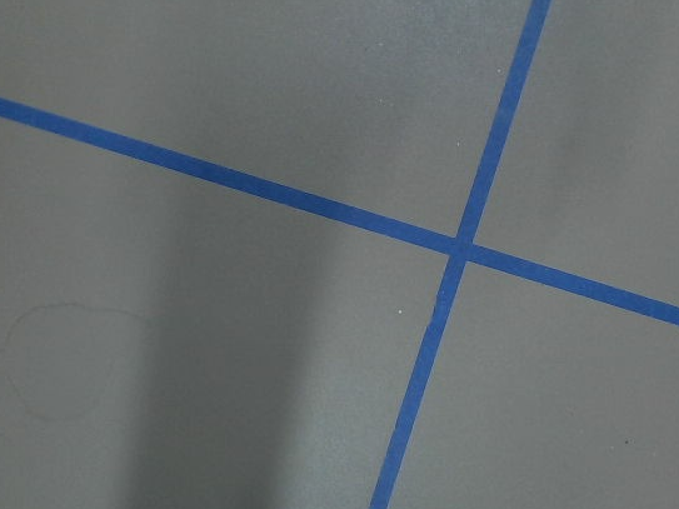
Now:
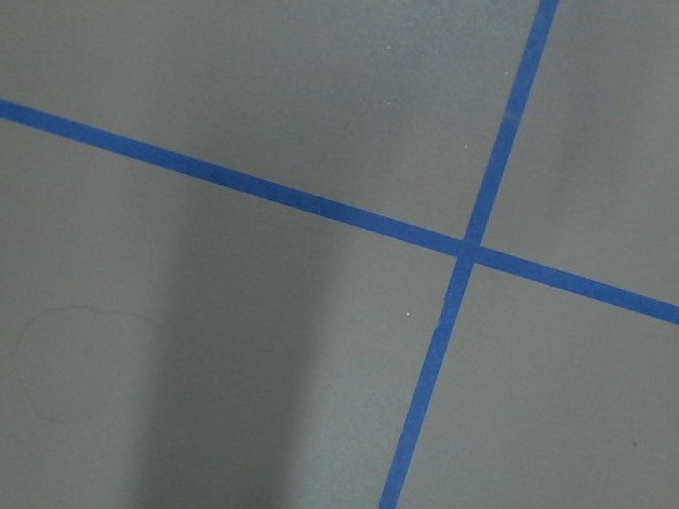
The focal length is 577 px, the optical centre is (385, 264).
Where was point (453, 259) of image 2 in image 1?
[445, 257]
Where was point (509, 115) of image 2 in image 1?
[502, 113]
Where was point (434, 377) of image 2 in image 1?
[426, 375]
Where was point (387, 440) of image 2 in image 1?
[379, 439]
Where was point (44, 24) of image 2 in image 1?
[35, 20]
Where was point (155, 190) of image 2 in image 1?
[147, 187]
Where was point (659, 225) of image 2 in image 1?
[652, 224]
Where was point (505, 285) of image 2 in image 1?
[498, 283]
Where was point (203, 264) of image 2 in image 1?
[195, 262]
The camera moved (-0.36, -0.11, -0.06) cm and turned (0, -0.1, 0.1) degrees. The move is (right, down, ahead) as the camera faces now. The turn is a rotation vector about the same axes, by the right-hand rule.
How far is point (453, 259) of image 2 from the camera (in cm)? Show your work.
In image 1: (445, 257)
Lens distortion: small
With the camera's turn undone = (445, 257) rotated by (0, 0.1, -0.1) degrees = (446, 257)
Shift in x = 446 - 453 = -7 px, too small to triangulate
Estimated depth ≈ 33.2 cm
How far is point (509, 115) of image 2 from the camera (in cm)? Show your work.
In image 1: (502, 113)
Lens distortion: small
With the camera's turn undone = (502, 113) rotated by (0, 0.1, -0.1) degrees = (503, 113)
Shift in x = 503 - 509 = -6 px, too small to triangulate
Estimated depth ≈ 32.7 cm
